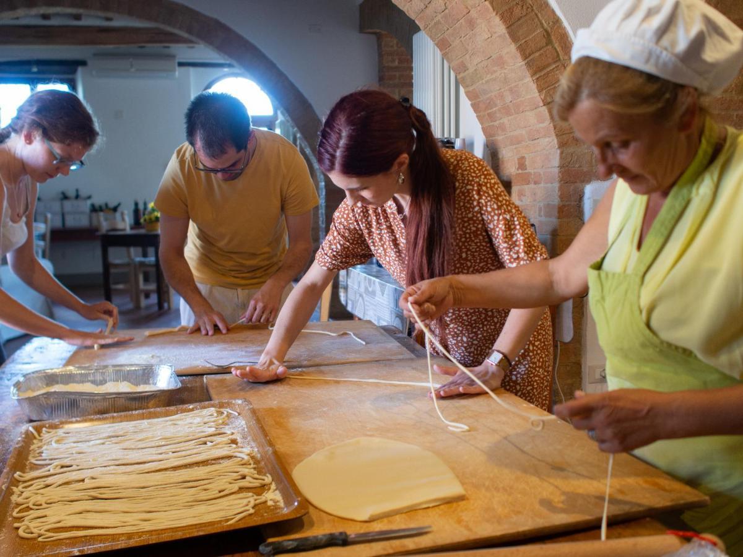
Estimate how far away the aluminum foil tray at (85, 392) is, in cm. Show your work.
Edge pixels: (12, 398), (180, 382)
True size across the view ≈ 39.6 cm
Size in the image = sqrt((180 - 12)^2 + (398 - 382)^2) = 169 px
Focal length ≈ 690 px
Distance from the camera = focal length * true size / size in the image = 690 * 39.6 / 169 = 161.7 cm
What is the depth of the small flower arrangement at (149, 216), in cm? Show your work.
Edge pixels: (152, 202), (149, 231)
True size across the view ≈ 33.5 cm
Size in the image = sqrt((152 - 149)^2 + (231 - 202)^2) = 29 px
Distance from the camera = focal length * true size / size in the image = 690 * 33.5 / 29 = 797.1 cm
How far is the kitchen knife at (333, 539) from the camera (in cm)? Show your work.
Edge pixels: (258, 550), (430, 527)
True size across the view ≈ 25.5 cm
Size in the image = sqrt((430 - 258)^2 + (550 - 527)^2) = 174 px
Distance from the camera = focal length * true size / size in the image = 690 * 25.5 / 174 = 101.1 cm
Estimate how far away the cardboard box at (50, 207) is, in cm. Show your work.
Edge pixels: (35, 207), (61, 207)
True size across the view ≈ 39.5 cm
Size in the image = 61 - 35 = 26 px
Distance from the camera = focal length * true size / size in the image = 690 * 39.5 / 26 = 1048.3 cm
